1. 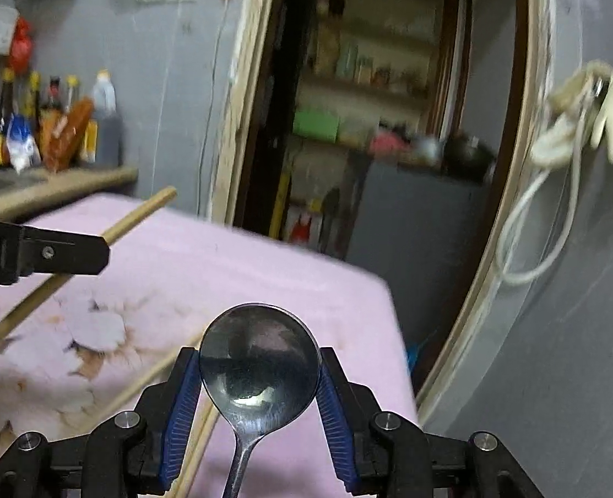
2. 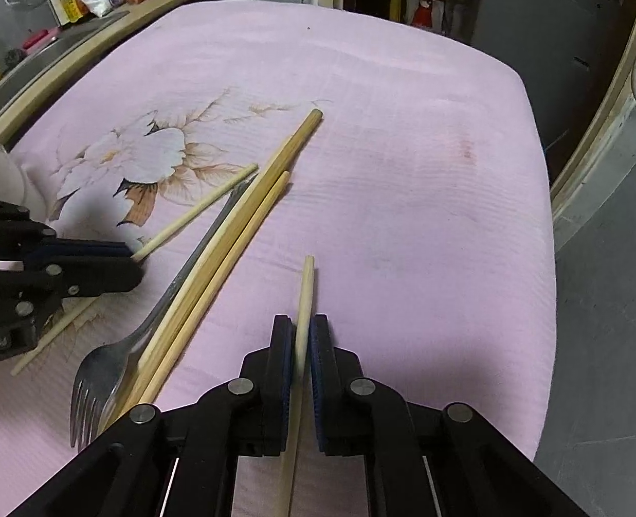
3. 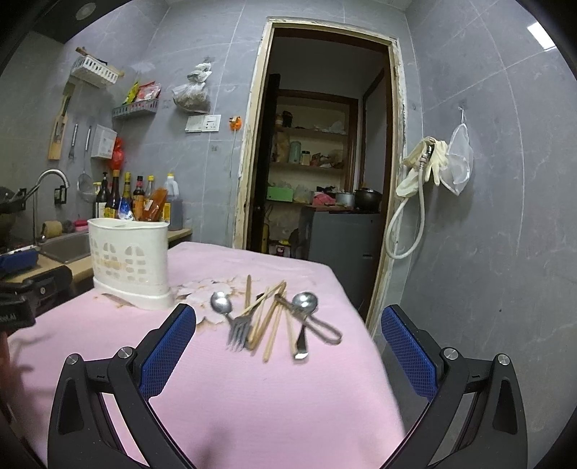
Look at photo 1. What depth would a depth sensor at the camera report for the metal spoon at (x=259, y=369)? 100mm
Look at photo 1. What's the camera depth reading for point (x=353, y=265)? 1194mm
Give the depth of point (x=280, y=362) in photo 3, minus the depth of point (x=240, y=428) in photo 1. 133mm
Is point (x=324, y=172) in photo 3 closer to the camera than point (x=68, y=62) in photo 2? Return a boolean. false
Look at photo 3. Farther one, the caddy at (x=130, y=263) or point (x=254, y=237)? point (x=254, y=237)
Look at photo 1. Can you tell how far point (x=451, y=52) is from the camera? 1612mm
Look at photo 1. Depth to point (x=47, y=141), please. 686mm
